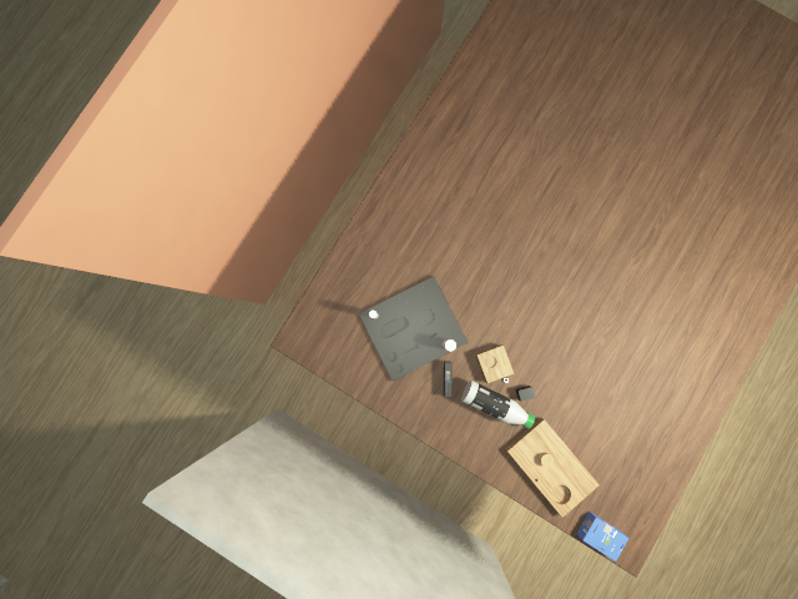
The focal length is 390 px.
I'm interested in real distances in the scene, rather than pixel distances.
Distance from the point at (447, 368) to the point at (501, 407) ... 13 centimeters
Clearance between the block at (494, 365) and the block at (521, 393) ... 4 centimeters
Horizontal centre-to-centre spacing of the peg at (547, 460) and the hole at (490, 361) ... 23 centimeters
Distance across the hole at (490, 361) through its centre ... 3 centimeters
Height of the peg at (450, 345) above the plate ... 5 centimeters
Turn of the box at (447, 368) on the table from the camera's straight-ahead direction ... 0°
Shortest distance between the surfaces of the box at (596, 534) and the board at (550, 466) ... 4 centimeters
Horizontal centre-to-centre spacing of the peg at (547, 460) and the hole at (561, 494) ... 8 centimeters
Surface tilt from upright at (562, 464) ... 90°
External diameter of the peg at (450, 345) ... 2 centimeters
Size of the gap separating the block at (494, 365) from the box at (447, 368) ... 6 centimeters
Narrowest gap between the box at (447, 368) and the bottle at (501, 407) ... 2 centimeters
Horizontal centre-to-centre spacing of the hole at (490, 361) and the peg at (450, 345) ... 10 centimeters
